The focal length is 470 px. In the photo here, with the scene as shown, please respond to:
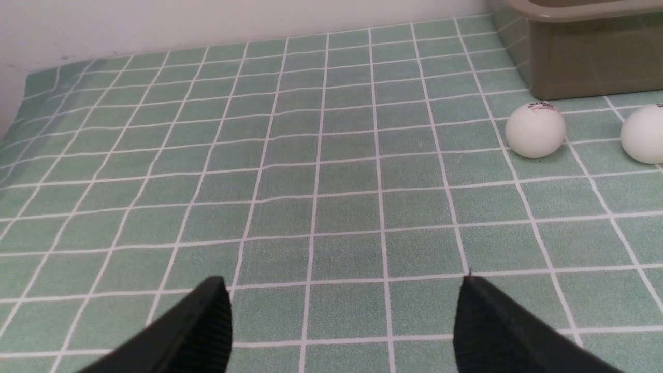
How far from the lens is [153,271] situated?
314mm

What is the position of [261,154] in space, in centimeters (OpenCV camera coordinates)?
(-6.1, -3.3, 39.6)

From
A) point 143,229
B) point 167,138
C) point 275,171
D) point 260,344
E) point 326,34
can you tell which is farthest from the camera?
point 326,34

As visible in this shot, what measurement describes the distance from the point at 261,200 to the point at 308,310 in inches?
4.21

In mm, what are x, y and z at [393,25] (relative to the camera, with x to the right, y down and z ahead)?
(70, -195, 546)

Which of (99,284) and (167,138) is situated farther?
(167,138)

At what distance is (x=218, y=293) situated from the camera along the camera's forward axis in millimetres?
104

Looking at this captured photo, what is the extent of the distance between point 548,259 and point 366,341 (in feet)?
0.40

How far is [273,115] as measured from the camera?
43.7 cm

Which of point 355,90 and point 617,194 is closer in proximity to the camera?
point 617,194

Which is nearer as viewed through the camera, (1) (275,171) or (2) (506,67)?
(1) (275,171)

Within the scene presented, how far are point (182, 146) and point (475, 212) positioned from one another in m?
0.26

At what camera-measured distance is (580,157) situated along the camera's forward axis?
1.127 feet

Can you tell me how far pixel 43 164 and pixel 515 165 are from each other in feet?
1.32

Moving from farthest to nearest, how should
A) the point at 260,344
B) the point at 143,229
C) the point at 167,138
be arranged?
1. the point at 167,138
2. the point at 143,229
3. the point at 260,344

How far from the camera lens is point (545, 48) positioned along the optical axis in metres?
0.36

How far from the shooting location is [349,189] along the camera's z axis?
35.0 centimetres

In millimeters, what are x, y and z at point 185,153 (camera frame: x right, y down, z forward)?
(-129, -34, 410)

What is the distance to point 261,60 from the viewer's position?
0.52m

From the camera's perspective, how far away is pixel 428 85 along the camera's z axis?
1.451 feet

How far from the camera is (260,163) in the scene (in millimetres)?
386

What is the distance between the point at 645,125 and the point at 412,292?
194 mm

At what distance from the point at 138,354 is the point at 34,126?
49.1 cm
